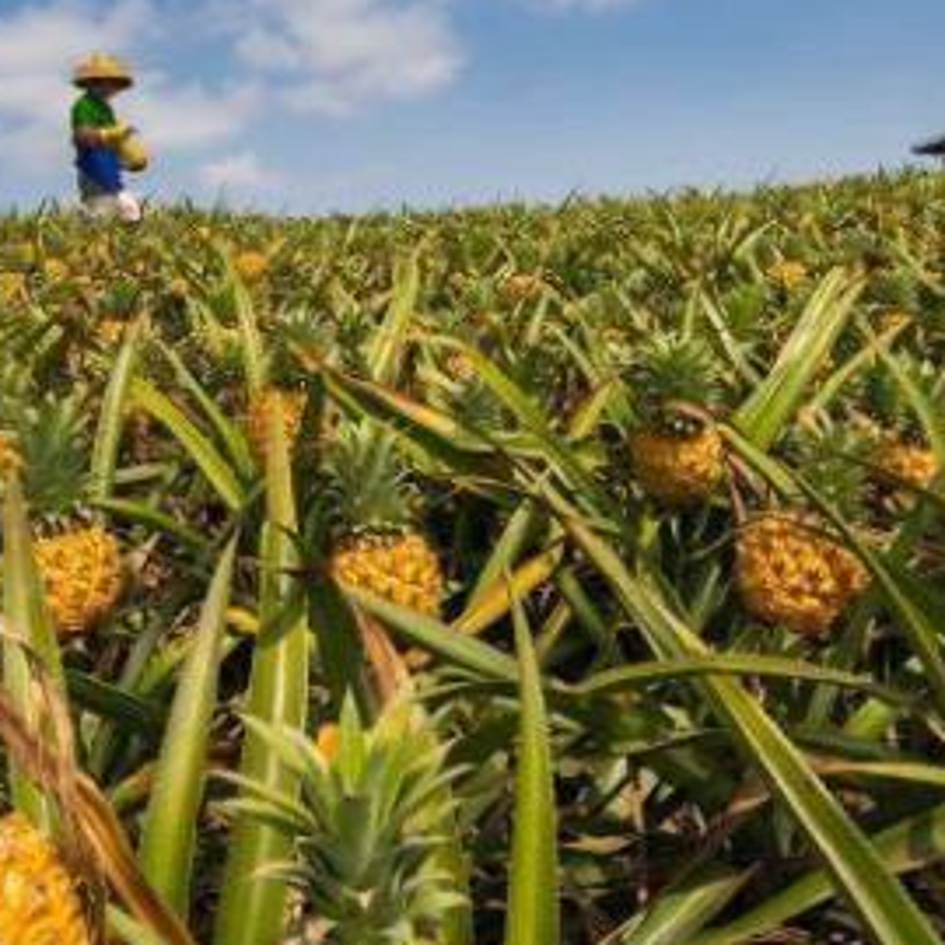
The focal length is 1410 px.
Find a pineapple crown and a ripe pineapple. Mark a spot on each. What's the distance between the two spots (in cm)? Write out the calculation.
Pineapple crown: pixel (362, 848), depth ≈ 80.4 cm
Ripe pineapple: pixel (64, 519), depth ≈ 142.3 cm
Offset in the image plane ≈ 33.0 cm
Depth offset = 142.3 − 80.4 = 61.9 cm
Distance = √(offset in the image plane² + depth offset²) = √(33.0² + 61.9²) = 70.1 cm
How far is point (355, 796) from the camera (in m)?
0.801
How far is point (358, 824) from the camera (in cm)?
79.9
